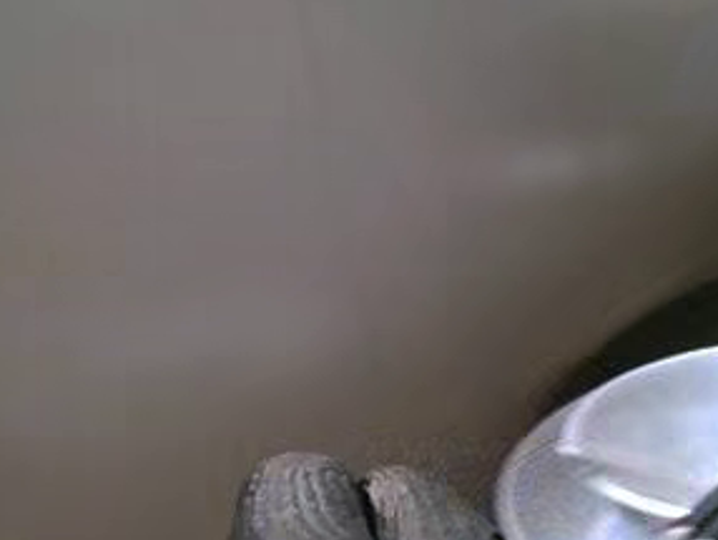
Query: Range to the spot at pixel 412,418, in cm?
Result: 45.0 cm
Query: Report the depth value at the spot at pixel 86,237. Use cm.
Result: 33.1 cm
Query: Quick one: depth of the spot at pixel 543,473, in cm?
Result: 31.7 cm
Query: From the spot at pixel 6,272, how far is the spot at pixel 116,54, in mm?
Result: 82 mm
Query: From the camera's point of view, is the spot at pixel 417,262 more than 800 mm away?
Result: no
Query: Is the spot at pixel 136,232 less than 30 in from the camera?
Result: yes
